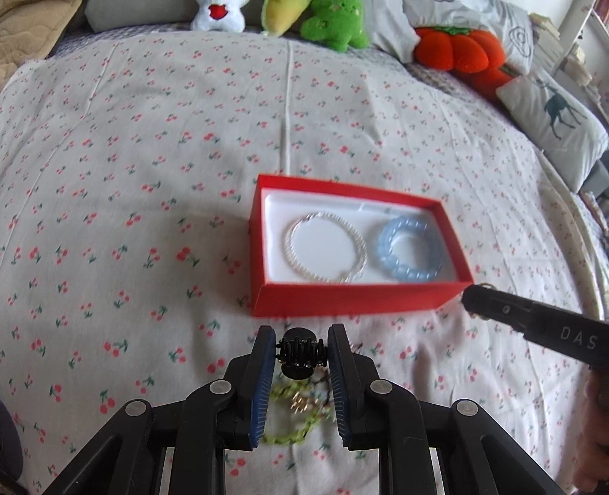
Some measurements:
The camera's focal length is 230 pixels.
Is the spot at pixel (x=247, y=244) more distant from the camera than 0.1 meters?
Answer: yes
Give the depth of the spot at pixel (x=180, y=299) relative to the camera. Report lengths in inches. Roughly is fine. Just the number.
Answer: 8
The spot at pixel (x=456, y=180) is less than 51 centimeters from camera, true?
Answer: yes
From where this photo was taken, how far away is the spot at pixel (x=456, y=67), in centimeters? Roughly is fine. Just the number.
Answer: 61
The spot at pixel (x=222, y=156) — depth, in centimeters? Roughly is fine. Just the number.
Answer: 27
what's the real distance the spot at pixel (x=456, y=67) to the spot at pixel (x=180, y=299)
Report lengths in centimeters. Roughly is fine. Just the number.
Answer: 92
